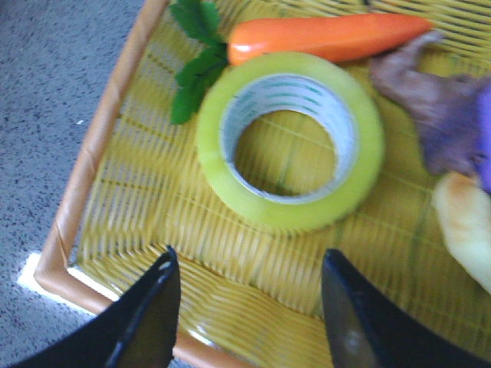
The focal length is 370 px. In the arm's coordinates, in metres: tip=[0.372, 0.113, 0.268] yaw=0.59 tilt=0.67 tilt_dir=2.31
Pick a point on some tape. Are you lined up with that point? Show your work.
Tape: at (302, 83)
Where the gripper would land if it went straight down: (274, 285)
Gap right in the image ≈ 0.027 m
Gap up in the image ≈ 0.124 m
Image right, in the arm's axes = (cos(yaw), sin(yaw)) = (cos(0.59), sin(0.59)) = (0.831, 0.556)
Image up, in the arm's axes = (-sin(yaw), cos(yaw)) = (-0.556, 0.831)
Move = gap right × image right + gap up × image up = 0.027 × (0.831, 0.556) + 0.124 × (-0.556, 0.831) = (-0.047, 0.118) m
New position = tip + move = (0.372, 0.113) + (-0.047, 0.118) = (0.325, 0.231) m
Distance to move = √((-0.047)² + 0.118²) = 0.127 m
Lined up (within 0.02 m)? 0.127 ≥ 0.02, so no
